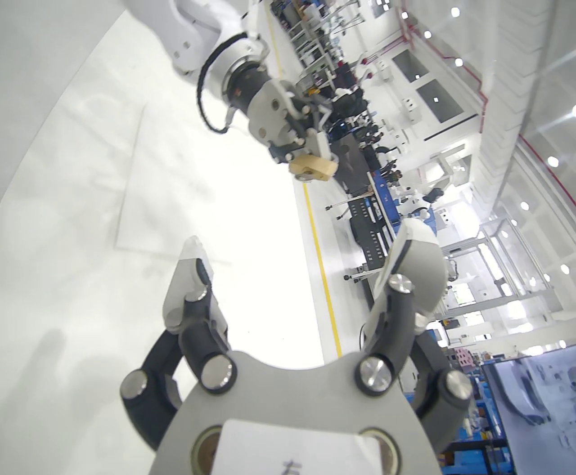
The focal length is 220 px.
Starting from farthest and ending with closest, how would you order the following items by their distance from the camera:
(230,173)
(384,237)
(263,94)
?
(384,237), (230,173), (263,94)

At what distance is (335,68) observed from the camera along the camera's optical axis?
4953mm

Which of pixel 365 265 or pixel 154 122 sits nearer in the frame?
pixel 154 122

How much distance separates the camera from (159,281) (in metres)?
0.303

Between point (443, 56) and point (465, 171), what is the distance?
2.866m

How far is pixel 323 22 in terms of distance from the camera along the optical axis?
4.733 m

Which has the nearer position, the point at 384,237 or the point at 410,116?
the point at 384,237

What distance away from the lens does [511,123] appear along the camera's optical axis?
3436 millimetres

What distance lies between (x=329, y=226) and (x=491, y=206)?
16.287 feet

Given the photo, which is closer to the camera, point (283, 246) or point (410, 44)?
point (283, 246)

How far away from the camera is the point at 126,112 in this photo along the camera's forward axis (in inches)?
14.02

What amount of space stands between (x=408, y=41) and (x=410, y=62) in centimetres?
55.0

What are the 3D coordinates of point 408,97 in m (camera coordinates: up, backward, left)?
(3.584, -5.666, -3.189)

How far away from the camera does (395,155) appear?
4.423 metres

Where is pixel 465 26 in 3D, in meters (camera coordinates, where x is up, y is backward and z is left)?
(3.808, -3.587, -3.276)

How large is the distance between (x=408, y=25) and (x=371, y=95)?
1897 millimetres

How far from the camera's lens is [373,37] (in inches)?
216.95

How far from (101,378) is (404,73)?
7.843 meters

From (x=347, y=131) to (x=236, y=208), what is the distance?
203.58 inches

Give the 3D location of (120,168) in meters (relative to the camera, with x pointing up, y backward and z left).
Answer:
(0.093, -0.315, 0.262)

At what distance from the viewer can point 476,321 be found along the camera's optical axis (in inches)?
158.11

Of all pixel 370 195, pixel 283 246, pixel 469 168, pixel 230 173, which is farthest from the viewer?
pixel 469 168

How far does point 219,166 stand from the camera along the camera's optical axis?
1.649 ft
